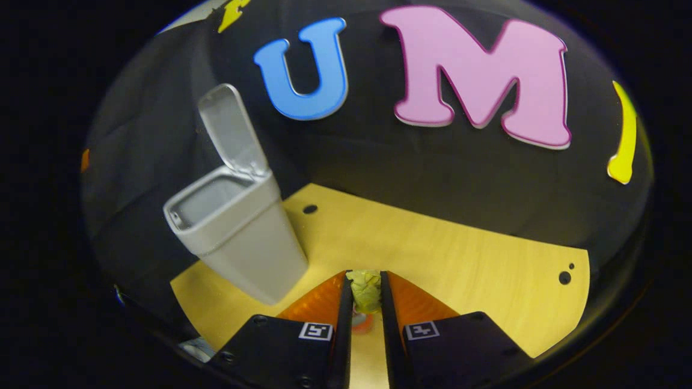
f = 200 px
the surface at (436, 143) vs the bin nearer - The bin.
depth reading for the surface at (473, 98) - 238 millimeters.
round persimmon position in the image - Not found.
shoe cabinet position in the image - No shoe cabinet in this image.
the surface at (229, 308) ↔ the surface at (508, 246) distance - 774 millimeters.
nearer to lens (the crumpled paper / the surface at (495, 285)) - The crumpled paper.
